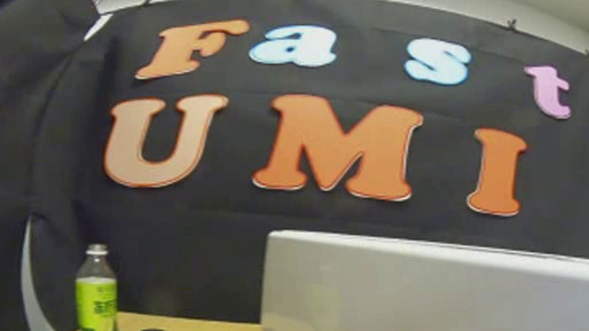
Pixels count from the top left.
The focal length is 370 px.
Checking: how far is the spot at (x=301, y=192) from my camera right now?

0.914 metres

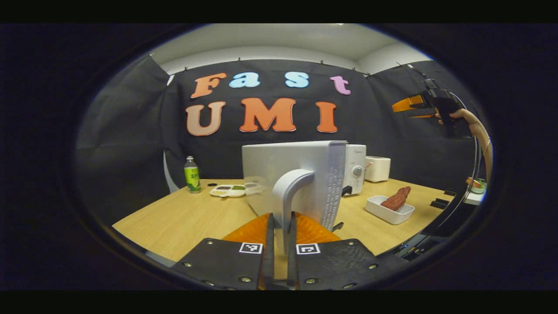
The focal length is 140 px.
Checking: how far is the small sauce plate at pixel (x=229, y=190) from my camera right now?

0.627 metres

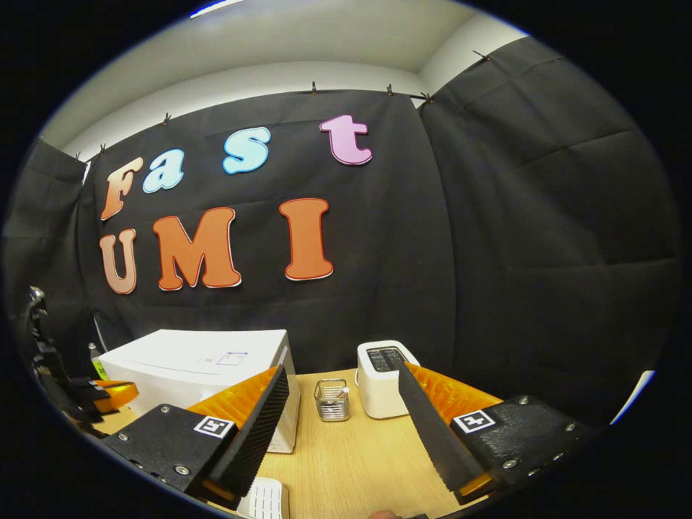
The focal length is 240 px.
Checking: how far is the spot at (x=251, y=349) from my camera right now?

0.398 metres

